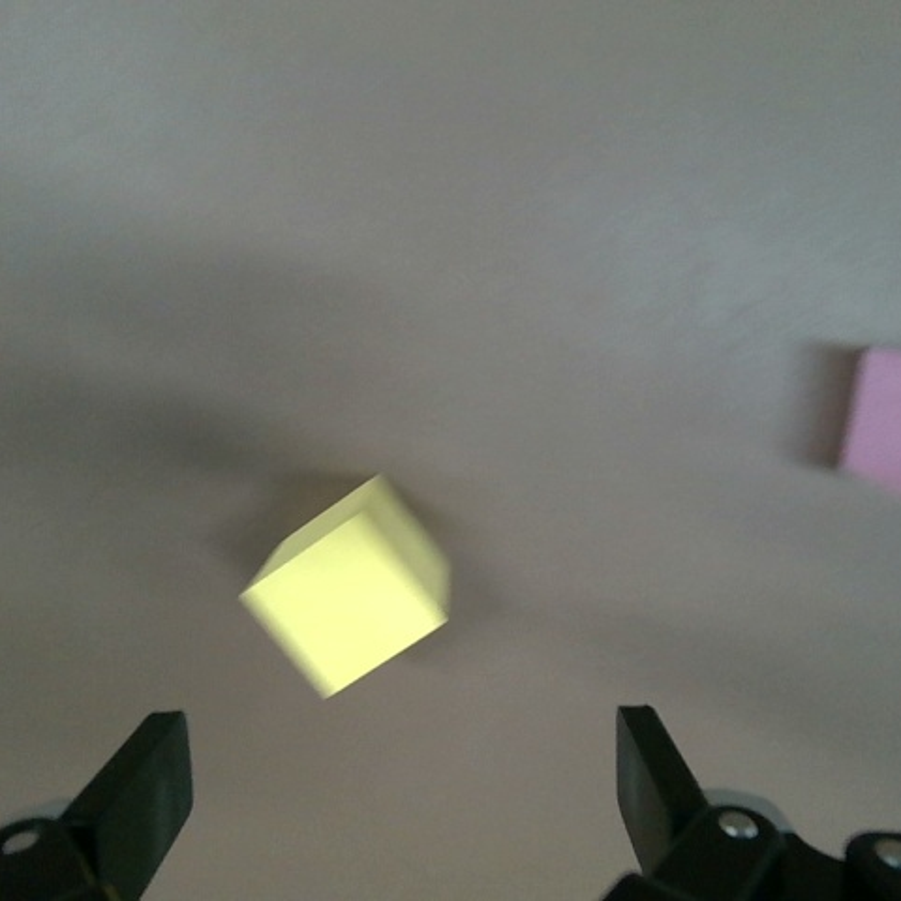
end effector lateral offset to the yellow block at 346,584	3.1 cm left
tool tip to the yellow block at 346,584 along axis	13.0 cm
